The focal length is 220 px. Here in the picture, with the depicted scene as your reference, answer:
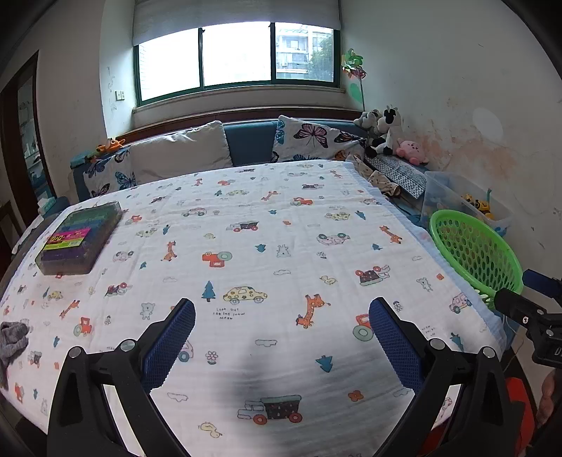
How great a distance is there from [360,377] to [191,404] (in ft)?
0.532

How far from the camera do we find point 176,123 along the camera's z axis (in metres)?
1.336

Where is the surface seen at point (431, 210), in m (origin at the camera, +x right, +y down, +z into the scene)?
(0.700, -0.133, 0.820)

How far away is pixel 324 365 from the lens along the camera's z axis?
18.1 centimetres

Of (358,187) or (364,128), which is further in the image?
(364,128)

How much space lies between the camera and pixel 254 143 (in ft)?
4.019

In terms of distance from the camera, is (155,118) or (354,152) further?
(155,118)

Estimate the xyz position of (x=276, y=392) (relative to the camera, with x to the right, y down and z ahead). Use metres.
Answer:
(-0.003, 0.139, 0.161)

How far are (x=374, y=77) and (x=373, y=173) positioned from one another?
0.924 m

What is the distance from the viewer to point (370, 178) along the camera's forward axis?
3.638 ft

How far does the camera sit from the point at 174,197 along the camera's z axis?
47.5cm

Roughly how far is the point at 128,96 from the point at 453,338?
239.4 cm

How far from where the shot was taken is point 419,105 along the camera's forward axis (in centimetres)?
94.7

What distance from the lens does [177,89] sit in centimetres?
153.6

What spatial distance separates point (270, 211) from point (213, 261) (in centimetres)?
15.6

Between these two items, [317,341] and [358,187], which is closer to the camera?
[317,341]

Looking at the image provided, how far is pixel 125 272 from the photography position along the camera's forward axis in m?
0.279

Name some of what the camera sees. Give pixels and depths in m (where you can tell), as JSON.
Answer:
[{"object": "crumpled grey cloth", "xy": [12, 339]}, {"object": "white cartoon-print blanket", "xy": [281, 264], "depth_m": 0.295}]
